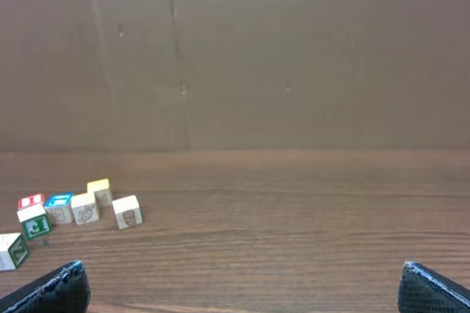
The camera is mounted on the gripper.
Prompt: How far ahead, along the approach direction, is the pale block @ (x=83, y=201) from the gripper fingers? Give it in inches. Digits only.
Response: 11.9

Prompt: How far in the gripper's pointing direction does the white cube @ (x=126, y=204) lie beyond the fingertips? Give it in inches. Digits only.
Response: 11.4

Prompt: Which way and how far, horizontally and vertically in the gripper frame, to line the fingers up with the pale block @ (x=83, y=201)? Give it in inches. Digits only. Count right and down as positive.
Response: (-8.5, 6.3)

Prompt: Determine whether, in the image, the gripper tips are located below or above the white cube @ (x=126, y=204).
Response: below

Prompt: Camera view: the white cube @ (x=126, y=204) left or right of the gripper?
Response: left

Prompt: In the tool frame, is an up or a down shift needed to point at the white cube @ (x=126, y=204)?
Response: down

